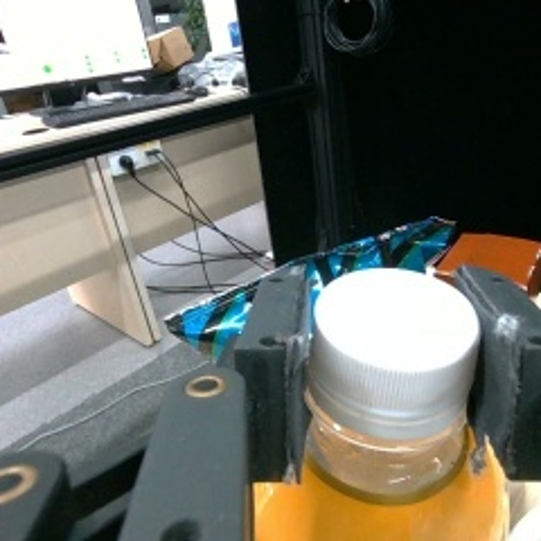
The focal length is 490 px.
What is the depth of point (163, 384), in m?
1.484
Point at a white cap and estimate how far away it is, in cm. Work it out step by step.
Pixel: (393, 350)
Edge pixels: (313, 346), (474, 361)
Span in the image = √((474 - 313)² + (361 - 346)²) = 162 px
Actual span ≈ 2.7 cm
Depth = focal length · actual span / span in the image = 490 · 2.7 / 162 = 8.2 cm
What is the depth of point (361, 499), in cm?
8.4
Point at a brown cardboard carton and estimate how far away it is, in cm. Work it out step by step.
Pixel: (167, 43)
Edge pixels: (164, 33), (175, 67)
Span in the image = √((175 - 164)² + (67 - 33)²) = 36 px
Actual span ≈ 12.5 cm
Depth = focal length · actual span / span in the image = 490 · 12.5 / 36 = 170.1 cm
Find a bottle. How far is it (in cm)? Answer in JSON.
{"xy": [393, 485], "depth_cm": 8.3}
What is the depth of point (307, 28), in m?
1.244
